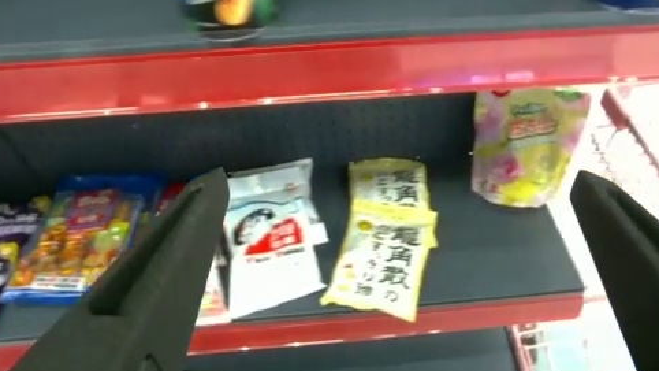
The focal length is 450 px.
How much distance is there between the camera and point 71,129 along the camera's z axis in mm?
763

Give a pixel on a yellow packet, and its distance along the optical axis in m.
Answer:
[393,240], 0.685 m

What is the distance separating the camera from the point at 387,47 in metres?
0.323

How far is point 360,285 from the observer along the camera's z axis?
0.637 meters

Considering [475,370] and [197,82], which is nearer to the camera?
[197,82]

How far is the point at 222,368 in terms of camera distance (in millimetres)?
996

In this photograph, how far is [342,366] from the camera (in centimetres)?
97.4

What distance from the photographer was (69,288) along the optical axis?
2.198 feet

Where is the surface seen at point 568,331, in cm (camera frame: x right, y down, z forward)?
(58.2, 35.8, 105.0)

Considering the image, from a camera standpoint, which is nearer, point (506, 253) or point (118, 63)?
point (118, 63)

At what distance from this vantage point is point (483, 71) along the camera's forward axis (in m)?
0.331

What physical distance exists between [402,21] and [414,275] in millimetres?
406

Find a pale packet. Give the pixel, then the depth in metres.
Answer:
(528,145), 0.687 metres

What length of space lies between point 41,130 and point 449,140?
0.673 m

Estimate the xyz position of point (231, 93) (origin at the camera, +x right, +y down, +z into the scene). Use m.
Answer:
(-0.070, -0.066, 0.340)

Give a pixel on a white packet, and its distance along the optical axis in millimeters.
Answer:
[270, 233], 688 millimeters

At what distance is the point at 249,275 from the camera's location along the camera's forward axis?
66.0 cm

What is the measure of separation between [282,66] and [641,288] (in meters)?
0.281

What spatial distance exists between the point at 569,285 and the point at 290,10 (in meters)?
0.558

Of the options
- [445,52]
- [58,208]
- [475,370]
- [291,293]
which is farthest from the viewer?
[475,370]
